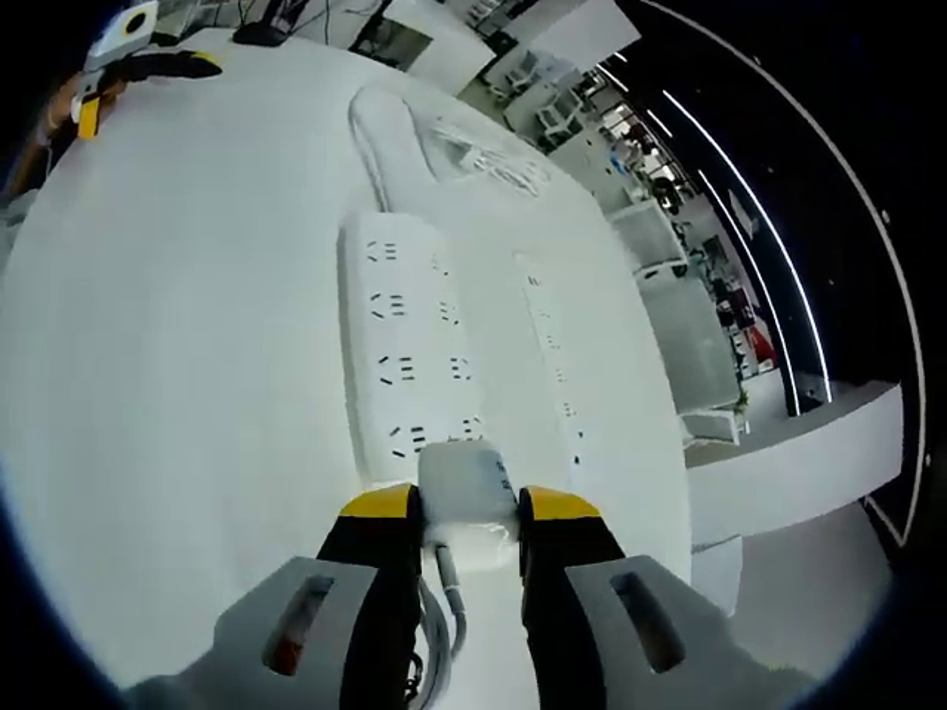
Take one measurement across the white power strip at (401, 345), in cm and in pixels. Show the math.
Actual span ≈ 9.0 cm
Opposite edges: (344, 354), (464, 336)
Apparent span = sqrt((464 - 344)^2 + (354 - 336)^2) = 121 px
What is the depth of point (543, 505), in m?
0.09
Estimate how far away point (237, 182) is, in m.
0.17
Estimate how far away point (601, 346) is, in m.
0.49
